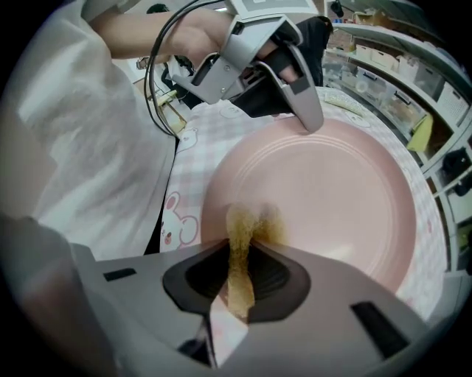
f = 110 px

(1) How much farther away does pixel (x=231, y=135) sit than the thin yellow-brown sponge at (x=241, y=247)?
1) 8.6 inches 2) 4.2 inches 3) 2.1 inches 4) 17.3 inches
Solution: 2
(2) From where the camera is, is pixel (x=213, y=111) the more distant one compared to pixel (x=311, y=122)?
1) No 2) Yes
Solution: 2
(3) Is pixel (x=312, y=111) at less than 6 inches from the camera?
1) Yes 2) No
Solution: 1
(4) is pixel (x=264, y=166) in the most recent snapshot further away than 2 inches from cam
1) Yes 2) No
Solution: 1
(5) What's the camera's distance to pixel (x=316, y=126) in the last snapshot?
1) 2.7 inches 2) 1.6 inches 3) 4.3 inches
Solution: 3
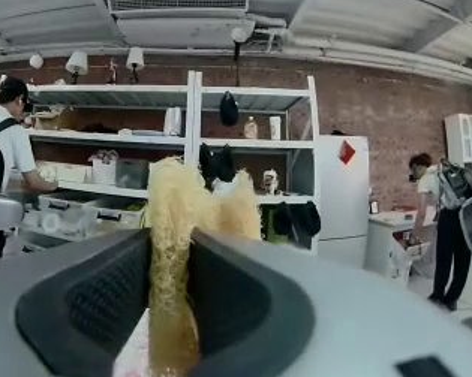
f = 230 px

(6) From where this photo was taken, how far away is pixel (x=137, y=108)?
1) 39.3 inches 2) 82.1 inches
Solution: 2
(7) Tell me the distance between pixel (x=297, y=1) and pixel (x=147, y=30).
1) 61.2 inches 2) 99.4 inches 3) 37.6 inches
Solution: 1
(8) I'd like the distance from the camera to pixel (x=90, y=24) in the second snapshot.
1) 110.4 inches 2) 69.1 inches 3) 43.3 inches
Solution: 2
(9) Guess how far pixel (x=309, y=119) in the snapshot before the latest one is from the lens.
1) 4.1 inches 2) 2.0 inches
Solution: 1
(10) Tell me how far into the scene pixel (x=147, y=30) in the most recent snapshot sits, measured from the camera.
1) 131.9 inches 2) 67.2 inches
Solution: 2
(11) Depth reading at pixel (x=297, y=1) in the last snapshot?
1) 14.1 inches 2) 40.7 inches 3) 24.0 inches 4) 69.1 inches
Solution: 4
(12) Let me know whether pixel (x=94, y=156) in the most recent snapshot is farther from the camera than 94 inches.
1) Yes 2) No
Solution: 2
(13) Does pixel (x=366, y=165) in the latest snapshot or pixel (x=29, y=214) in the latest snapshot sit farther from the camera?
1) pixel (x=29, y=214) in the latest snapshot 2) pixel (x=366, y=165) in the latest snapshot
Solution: 2
